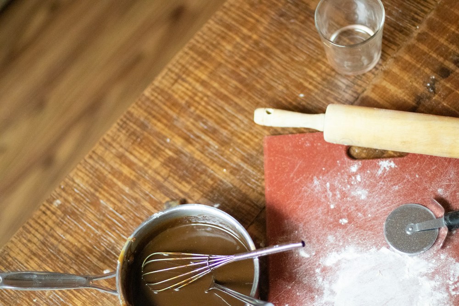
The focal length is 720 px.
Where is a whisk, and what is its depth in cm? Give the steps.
Location: (195, 265)
Edges: (142, 275), (304, 243)
Apparent span = √((304 − 142)² + (275 − 243)²) = 165 px
Actual span ≈ 21.0 cm
Depth = focal length × actual span / apparent span = 720 × 21.0 / 165 = 91.6 cm
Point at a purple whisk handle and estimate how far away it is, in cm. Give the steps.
Location: (267, 250)
Edges: (232, 258), (304, 243)
Apparent span = √((304 − 232)² + (258 − 243)²) = 74 px
Actual span ≈ 8.5 cm
Depth = focal length × actual span / apparent span = 720 × 8.5 / 74 = 82.7 cm
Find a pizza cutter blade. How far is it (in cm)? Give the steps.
Location: (401, 233)
Edges: (392, 211), (428, 249)
Apparent span = √((428 − 392)² + (249 − 211)²) = 52 px
Actual span ≈ 6.7 cm
Depth = focal length × actual span / apparent span = 720 × 6.7 / 52 = 92.8 cm
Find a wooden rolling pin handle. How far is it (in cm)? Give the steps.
Location: (288, 119)
Edges: (253, 115), (323, 122)
Apparent span = √((323 − 253)² + (122 − 115)²) = 70 px
Actual span ≈ 9.2 cm
Depth = focal length × actual span / apparent span = 720 × 9.2 / 70 = 94.6 cm
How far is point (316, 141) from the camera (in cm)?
97.6
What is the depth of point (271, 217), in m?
0.969
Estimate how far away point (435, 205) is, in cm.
92.9
